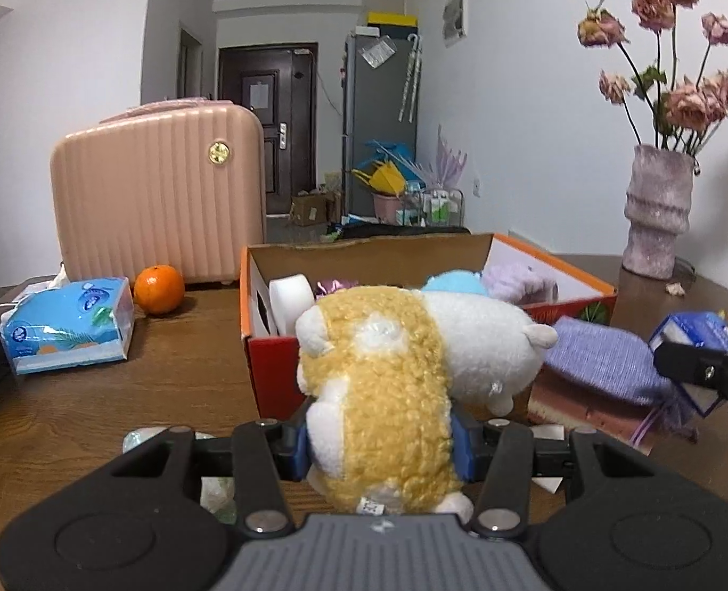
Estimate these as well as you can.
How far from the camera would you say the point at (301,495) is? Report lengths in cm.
About 21 centimetres.

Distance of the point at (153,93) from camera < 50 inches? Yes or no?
no

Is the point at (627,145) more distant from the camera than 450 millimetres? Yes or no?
yes

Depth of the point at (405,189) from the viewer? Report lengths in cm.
Roughly 237 centimetres from the viewpoint.

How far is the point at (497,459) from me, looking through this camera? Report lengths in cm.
I'd estimate 8 centimetres.

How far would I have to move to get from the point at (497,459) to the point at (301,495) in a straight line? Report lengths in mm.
161 millimetres or so.

